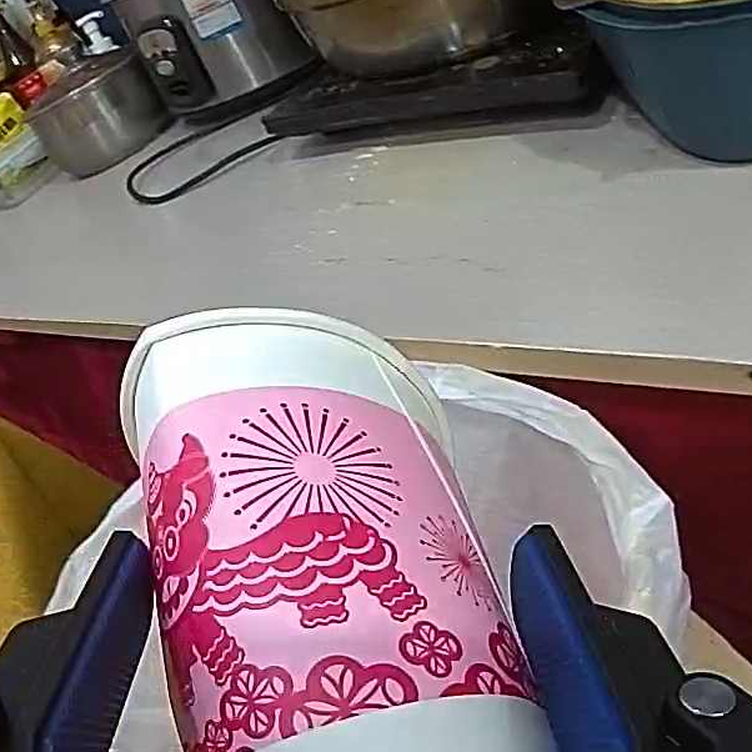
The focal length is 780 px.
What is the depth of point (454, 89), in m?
0.500
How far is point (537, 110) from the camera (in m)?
0.509
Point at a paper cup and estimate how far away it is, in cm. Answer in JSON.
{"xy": [360, 720], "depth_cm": 8.3}
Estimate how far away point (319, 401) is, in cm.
12.1
